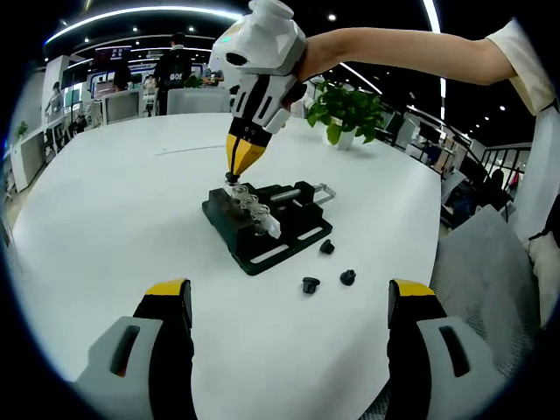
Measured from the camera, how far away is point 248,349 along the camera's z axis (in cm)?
11.7

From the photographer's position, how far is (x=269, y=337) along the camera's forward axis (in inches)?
5.16

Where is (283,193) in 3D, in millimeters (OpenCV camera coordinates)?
(-4, -13, 265)

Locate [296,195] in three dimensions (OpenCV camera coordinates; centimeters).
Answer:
(1.4, -1.1, 28.1)

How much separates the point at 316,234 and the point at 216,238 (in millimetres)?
137

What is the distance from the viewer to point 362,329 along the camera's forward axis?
0.15 meters

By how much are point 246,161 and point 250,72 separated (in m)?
0.11

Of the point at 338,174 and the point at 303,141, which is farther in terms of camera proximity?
the point at 303,141

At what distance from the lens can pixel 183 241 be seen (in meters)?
0.20

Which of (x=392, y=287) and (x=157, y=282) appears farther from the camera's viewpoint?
(x=157, y=282)

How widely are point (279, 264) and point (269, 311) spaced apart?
0.06 meters

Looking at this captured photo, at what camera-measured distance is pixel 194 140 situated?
1.657 feet

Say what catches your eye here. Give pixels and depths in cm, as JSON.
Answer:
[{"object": "potted plant", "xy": [346, 109], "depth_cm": 67.8}, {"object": "stoppers", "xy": [310, 283], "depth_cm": 17.8}, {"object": "vise", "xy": [289, 230], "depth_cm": 24.3}]

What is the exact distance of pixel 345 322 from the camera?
0.15 metres

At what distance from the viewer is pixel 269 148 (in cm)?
56.7

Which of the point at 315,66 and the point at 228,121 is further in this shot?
the point at 228,121

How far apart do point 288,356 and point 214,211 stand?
183 millimetres

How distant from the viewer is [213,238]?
8.51 inches
